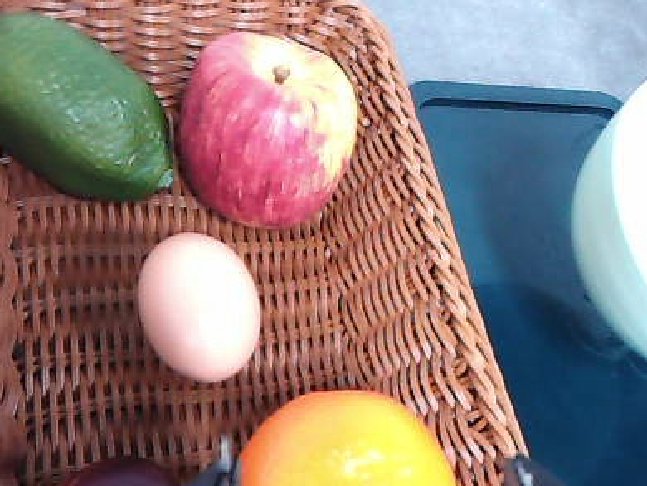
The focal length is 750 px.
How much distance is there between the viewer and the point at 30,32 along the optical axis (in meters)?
0.29

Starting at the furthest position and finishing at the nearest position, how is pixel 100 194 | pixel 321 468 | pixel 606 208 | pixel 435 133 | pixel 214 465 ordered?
pixel 435 133 > pixel 100 194 > pixel 606 208 > pixel 321 468 > pixel 214 465

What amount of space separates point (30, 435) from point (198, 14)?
0.19 metres

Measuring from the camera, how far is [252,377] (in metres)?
0.30

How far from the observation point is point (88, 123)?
0.29 metres

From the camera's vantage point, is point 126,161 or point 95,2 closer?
point 126,161

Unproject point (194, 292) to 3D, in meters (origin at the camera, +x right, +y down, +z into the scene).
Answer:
(-0.046, 0.018, 0.272)

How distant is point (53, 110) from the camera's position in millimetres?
283

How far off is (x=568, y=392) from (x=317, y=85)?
0.19 metres

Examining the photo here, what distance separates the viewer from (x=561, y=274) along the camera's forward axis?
38.9 centimetres

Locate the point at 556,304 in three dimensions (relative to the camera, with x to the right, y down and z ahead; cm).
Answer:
(12.0, 3.1, 37.8)

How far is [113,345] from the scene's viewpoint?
0.981ft

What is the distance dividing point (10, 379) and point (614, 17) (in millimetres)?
448

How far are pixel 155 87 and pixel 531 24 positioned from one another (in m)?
0.26

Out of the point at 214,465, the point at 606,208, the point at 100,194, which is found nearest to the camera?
the point at 214,465

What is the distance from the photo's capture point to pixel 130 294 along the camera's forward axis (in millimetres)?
308

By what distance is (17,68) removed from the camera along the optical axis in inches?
11.14

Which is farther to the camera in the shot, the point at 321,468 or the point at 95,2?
the point at 95,2

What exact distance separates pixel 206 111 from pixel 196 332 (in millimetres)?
83

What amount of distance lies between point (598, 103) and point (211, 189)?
0.27 metres

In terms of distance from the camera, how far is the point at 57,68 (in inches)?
11.23

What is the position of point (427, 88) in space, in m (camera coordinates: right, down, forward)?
(0.058, -0.086, 0.423)

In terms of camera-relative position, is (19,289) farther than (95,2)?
No
